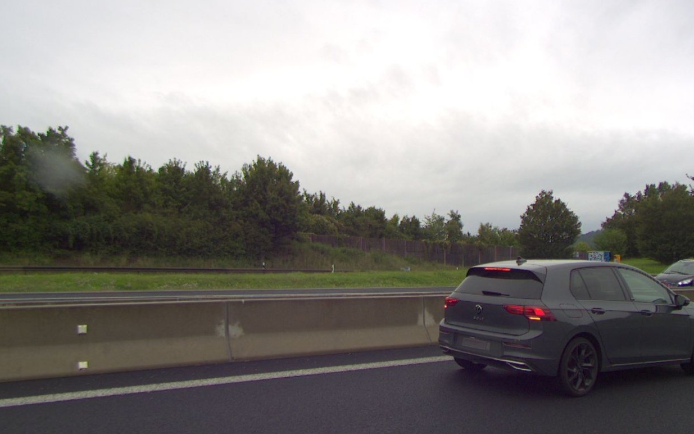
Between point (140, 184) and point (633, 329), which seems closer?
point (633, 329)

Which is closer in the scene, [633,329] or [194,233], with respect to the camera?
[633,329]

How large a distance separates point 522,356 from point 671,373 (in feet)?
9.48

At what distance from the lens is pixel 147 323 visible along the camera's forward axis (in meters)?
6.94

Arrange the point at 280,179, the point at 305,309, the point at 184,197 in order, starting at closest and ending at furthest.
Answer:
the point at 305,309
the point at 184,197
the point at 280,179

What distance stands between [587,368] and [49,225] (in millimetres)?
45064

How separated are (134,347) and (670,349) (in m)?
6.78

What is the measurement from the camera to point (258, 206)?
55.8m

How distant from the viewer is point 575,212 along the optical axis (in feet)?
187

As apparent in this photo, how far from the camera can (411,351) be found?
6050 mm

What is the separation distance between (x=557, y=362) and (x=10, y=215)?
148 feet

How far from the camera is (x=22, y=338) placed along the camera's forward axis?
20.1ft

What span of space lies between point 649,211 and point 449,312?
2145 inches

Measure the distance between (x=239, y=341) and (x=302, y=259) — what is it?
52446 mm

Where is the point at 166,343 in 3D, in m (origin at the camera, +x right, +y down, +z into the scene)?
(-2.34, 1.58, 6.99)

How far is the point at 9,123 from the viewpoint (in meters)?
43.9

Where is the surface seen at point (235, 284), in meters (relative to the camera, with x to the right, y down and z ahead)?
(-4.91, 2.87, 24.08)

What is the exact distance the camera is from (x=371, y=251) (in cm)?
6993

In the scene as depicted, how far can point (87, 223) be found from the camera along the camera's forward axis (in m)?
44.3

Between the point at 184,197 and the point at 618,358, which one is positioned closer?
the point at 618,358

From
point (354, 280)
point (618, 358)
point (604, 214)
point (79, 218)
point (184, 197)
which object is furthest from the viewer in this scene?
point (604, 214)

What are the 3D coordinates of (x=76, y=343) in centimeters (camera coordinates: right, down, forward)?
(-327, 146, 648)

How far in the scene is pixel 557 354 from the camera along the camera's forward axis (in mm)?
5904
